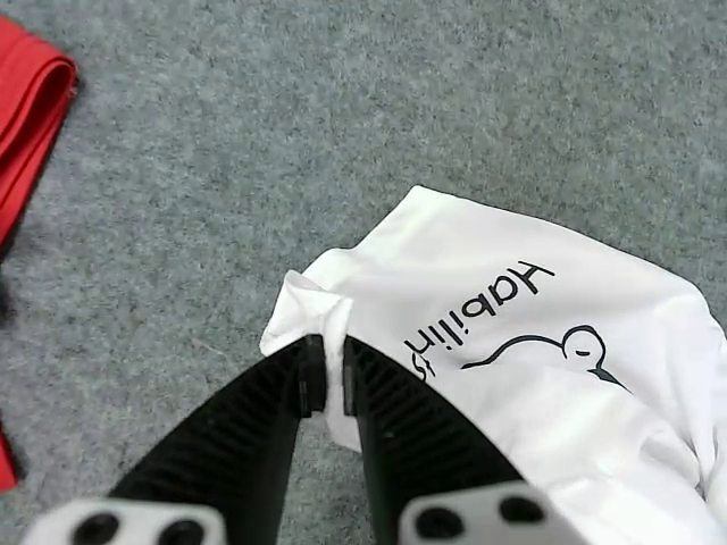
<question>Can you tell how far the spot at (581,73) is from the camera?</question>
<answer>about 270 mm</answer>
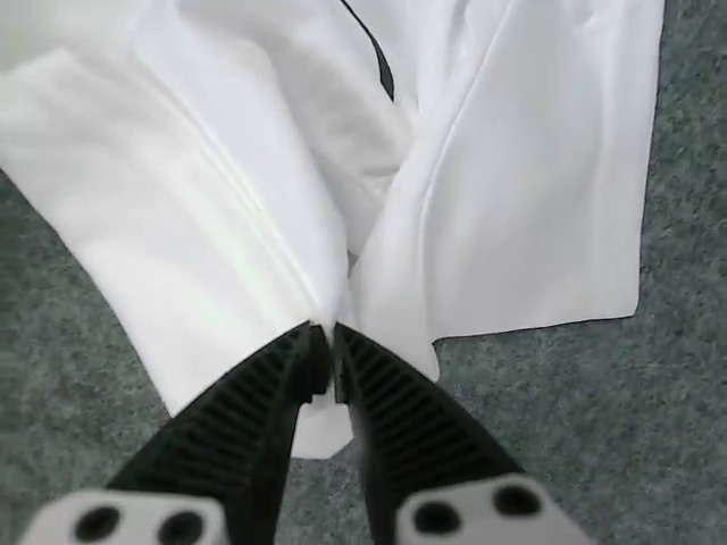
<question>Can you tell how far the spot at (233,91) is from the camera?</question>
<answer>about 155 mm</answer>
